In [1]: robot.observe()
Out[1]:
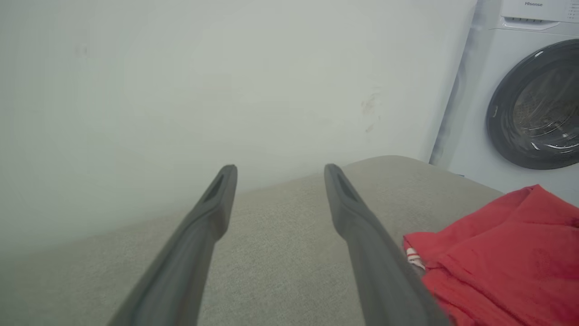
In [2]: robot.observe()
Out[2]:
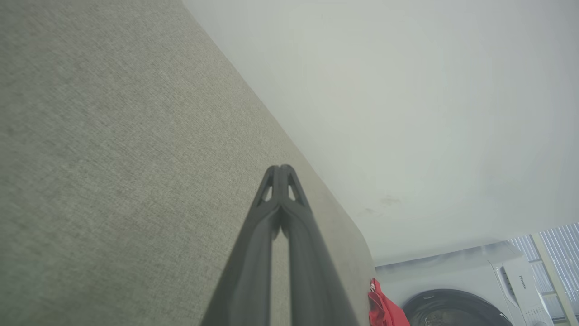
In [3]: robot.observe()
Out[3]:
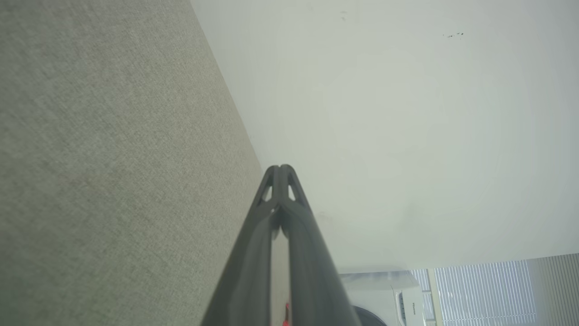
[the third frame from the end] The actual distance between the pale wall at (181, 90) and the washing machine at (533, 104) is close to 117.3 cm.
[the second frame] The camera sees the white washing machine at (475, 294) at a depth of 84.1 cm.
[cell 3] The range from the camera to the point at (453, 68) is 55.3 cm.
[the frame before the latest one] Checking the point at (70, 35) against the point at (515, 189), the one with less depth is the point at (70, 35).
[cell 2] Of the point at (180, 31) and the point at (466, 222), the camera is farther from the point at (466, 222).
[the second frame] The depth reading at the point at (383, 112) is 64.7 cm.
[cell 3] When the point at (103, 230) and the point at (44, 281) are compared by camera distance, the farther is the point at (103, 230).
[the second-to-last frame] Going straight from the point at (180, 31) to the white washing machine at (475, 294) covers 126.9 cm.
